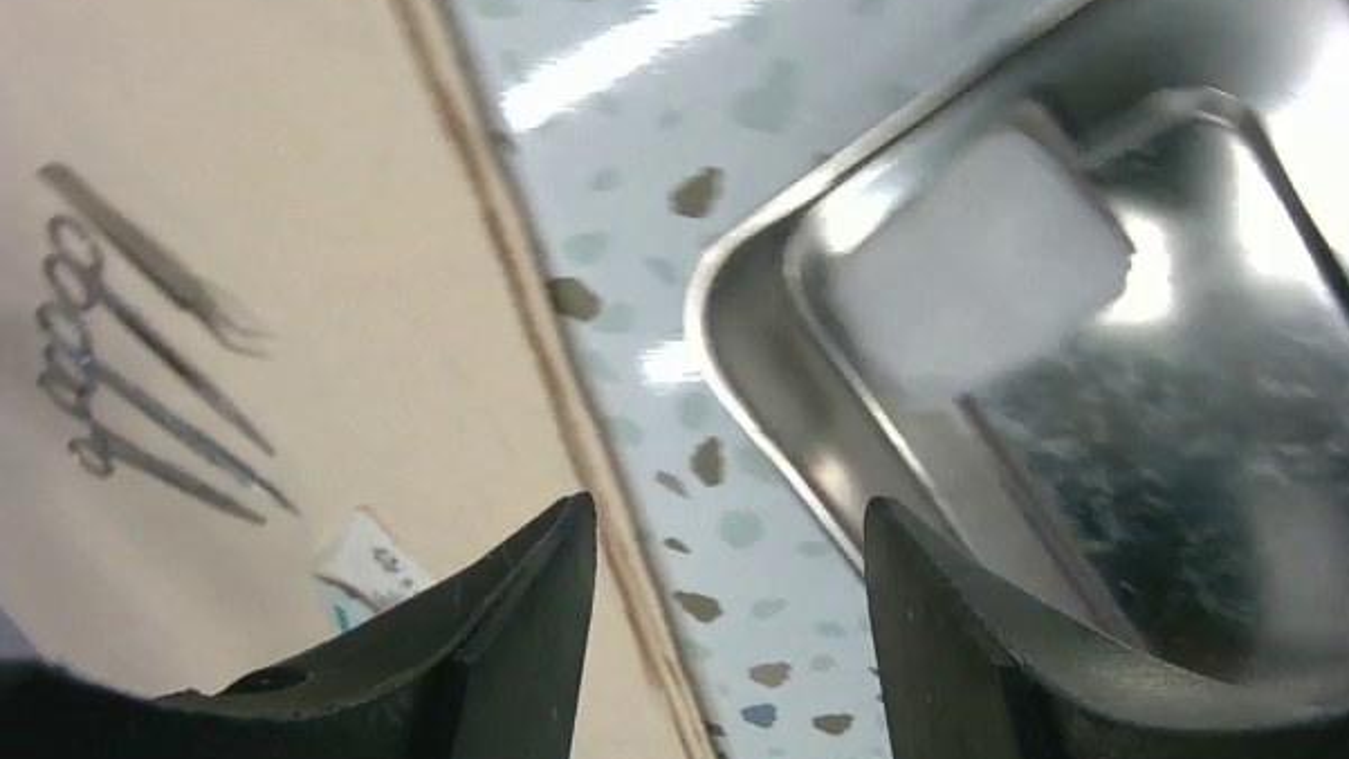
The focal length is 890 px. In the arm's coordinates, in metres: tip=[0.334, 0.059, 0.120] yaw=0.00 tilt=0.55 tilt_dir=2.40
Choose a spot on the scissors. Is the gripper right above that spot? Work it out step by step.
Scissors: pixel (77, 261)
Going straight down, the gripper lands at: (894, 304)
Gap right in the image: about -0.367 m
Gap up in the image: about -0.042 m, ignoring height (the point only appears above the landing spot because of the viewpoint)
Image right, in the arm's axes = (cos(yaw), sin(yaw)) = (cos(0.00), sin(0.00)) = (1.000, 0.000)
Image up, in the arm's axes = (-sin(yaw), cos(yaw)) = (0.000, 1.000)
Move = gap right * image right + gap up * image up = -0.367 * (1.000, 0.000) + (-0.042) * (0.000, 1.000) = (-0.367, -0.042) m
Target = tip + move = (0.334, 0.059) + (-0.367, -0.042) = (-0.033, 0.017) m
Length of the move = sqrt((-0.367)^2 + (-0.042)^2) = 0.369 m
Lined up (within 0.02 m)? 0.369 >= 0.02, so no
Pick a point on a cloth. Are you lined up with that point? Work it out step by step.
Cloth: pixel (216, 55)
Going straight down, the gripper lands at: (894, 304)
Gap right in the image: about -0.235 m
Gap up in the image: about 0.050 m
Image right, in the arm's axes = (cos(yaw), sin(yaw)) = (cos(0.00), sin(0.00)) = (1.000, 0.000)
Image up, in the arm's axes = (-sin(yaw), cos(yaw)) = (0.000, 1.000)
Move = gap right * image right + gap up * image up = -0.235 * (1.000, 0.000) + 0.050 * (0.000, 1.000) = (-0.235, 0.050) m
Target = tip + move = (0.334, 0.059) + (-0.235, 0.050) = (0.099, 0.109) m
Length of the move = sqrt((-0.235)^2 + 0.050^2) = 0.240 m
Lined up (within 0.02 m)? 0.240 >= 0.02, so no
